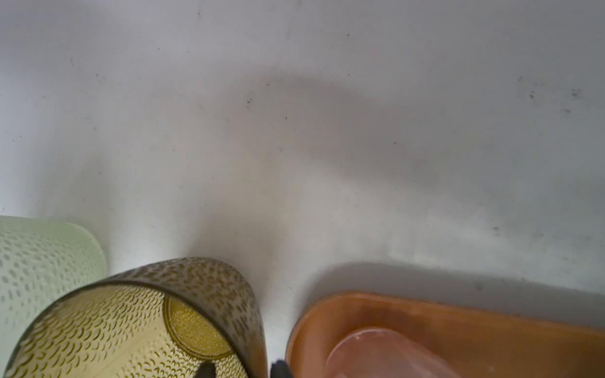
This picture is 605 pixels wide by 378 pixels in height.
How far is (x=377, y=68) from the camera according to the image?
181 mm

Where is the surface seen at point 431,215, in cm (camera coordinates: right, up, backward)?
(6.3, -1.3, -18.1)

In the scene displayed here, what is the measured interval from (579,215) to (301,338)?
146 millimetres

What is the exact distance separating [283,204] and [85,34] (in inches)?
5.85

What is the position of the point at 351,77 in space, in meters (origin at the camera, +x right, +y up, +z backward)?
(0.024, 0.055, -0.180)

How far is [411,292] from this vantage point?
0.181 m

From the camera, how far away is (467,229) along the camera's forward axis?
0.182 m

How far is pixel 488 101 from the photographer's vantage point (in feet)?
0.600

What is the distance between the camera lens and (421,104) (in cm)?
18.2

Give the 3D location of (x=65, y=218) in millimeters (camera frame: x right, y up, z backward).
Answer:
(-139, -16, -171)

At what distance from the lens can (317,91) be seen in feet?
0.587

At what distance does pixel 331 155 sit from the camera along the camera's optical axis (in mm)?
179

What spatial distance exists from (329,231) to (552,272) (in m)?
0.107

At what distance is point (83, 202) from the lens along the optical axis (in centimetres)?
17.2

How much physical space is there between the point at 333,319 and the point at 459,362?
2.49 inches

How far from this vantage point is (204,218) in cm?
17.5

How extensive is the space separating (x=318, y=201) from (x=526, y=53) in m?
0.121

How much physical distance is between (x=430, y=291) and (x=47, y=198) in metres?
0.219
